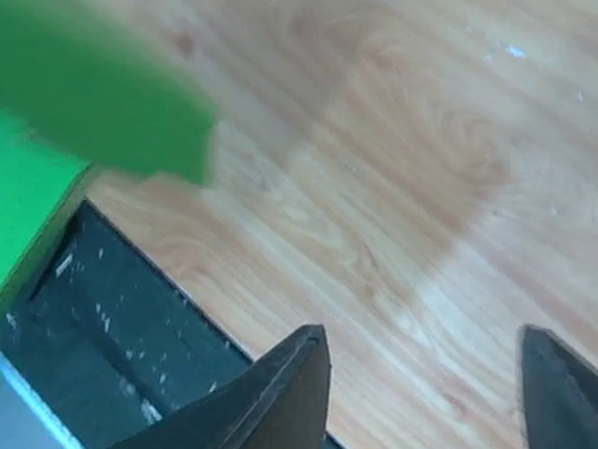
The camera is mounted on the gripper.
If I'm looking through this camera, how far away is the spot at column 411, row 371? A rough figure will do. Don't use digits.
thirteen inches
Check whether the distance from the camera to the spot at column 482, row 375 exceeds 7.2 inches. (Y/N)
Y
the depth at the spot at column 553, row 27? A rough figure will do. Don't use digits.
twelve inches
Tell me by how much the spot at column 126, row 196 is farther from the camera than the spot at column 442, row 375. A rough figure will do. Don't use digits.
four inches
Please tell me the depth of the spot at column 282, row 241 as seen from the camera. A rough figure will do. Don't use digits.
fifteen inches
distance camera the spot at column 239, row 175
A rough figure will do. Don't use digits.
fifteen inches
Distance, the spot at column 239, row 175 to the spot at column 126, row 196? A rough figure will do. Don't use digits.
three inches
